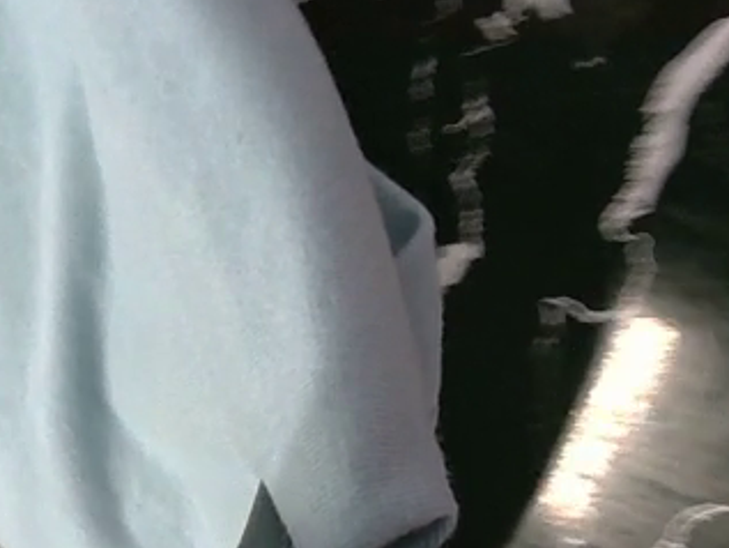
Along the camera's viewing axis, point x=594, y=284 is 200mm out.
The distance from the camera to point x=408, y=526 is 110mm.
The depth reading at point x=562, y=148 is 196mm.
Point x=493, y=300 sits 212mm from the camera.
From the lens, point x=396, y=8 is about 203mm away.
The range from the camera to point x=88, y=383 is 231mm.
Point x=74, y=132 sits 215mm from the camera.
